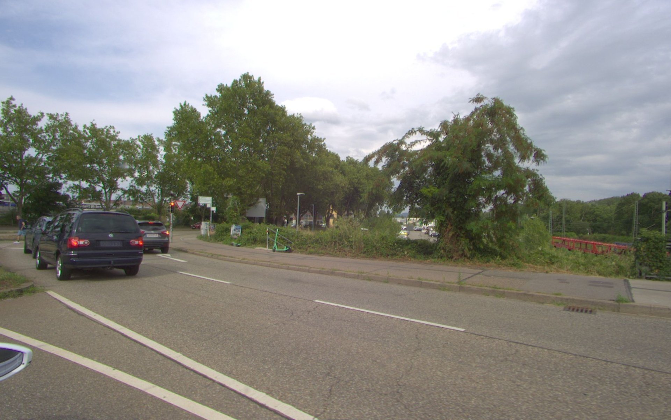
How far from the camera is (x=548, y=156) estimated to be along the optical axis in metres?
10.6

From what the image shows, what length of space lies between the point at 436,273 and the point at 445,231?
10.4 feet

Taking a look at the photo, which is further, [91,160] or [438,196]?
[91,160]

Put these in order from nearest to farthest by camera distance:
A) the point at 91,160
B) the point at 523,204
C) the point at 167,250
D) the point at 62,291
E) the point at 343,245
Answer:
the point at 62,291, the point at 523,204, the point at 343,245, the point at 167,250, the point at 91,160

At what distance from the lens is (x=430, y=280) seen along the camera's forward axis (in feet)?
29.4

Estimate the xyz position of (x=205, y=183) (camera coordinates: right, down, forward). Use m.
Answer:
(-15.74, -3.84, 41.38)

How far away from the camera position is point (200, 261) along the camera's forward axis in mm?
13794

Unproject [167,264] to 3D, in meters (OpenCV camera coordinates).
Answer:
(-6.17, 1.67, 12.57)

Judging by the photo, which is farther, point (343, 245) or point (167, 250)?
point (167, 250)

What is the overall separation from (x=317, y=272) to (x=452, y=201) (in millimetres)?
5294

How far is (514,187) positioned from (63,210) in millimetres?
56383

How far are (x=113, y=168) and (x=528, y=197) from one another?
6118cm

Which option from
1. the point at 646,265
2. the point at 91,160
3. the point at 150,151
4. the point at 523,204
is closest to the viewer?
the point at 646,265

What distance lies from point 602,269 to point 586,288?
7.97 ft

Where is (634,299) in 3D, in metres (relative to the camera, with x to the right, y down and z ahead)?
(5.87, 1.57, 6.74)

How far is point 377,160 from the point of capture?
15640 millimetres

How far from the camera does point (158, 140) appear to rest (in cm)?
6508

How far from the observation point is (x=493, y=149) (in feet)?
39.0

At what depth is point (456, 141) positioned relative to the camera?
920 cm

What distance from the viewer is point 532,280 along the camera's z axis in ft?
29.4

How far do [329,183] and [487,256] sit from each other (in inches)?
1819

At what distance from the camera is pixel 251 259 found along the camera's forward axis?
45.6 ft

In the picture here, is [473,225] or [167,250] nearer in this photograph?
[473,225]
